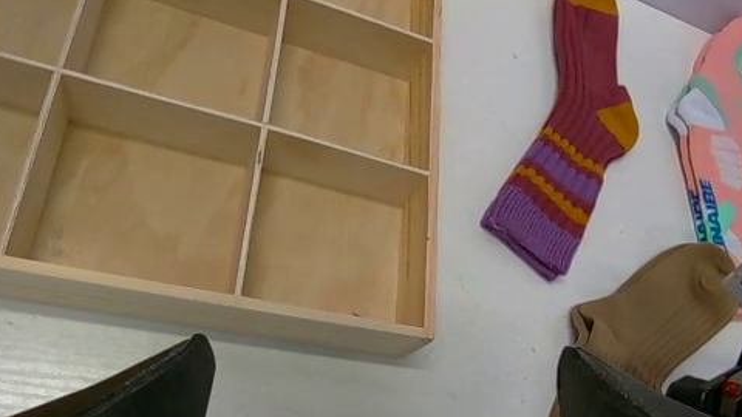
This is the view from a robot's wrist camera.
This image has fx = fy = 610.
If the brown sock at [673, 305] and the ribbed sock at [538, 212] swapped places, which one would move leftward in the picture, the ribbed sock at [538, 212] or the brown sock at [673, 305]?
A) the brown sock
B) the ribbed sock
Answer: A
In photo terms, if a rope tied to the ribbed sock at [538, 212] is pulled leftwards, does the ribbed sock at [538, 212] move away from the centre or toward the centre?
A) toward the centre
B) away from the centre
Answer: A
